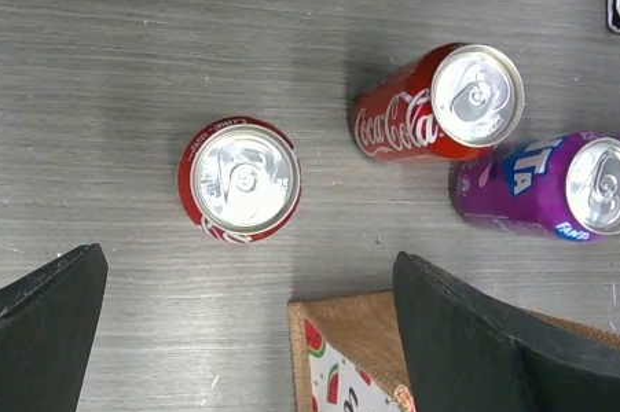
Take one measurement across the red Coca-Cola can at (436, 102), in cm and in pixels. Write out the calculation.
Physical size: about 5.8 cm
Opposite edges: (436, 49), (438, 157)
Apparent size = sqrt((438 - 436)^2 + (157 - 49)^2) = 108 px
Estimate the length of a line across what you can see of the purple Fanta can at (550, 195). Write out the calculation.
Physical size: about 5.5 cm
Opposite edges: (550, 139), (550, 234)
Apparent size = 234 - 139 = 95 px
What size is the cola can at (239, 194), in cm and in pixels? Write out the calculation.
Physical size: about 6.2 cm
Opposite edges: (239, 117), (239, 242)
Apparent size = 242 - 117 = 125 px
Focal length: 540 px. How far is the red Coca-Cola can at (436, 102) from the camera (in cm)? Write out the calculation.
Depth = focal length * physical size / apparent size = 540 * 5.8 / 108 = 29.0 cm
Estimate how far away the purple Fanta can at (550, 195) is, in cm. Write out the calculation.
Depth = focal length * physical size / apparent size = 540 * 5.5 / 95 = 31.3 cm
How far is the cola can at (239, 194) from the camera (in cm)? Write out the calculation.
Depth = focal length * physical size / apparent size = 540 * 6.2 / 125 = 26.8 cm
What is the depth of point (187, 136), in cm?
37.1
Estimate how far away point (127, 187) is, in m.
0.365
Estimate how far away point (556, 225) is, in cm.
30.7
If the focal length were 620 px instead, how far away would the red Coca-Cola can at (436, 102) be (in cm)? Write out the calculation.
Depth = focal length * physical size / apparent size = 620 * 5.8 / 108 = 33.3 cm
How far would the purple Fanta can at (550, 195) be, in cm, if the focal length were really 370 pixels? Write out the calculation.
Depth = focal length * physical size / apparent size = 370 * 5.5 / 95 = 21.4 cm
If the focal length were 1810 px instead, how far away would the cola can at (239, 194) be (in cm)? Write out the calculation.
Depth = focal length * physical size / apparent size = 1810 * 6.2 / 125 = 89.8 cm
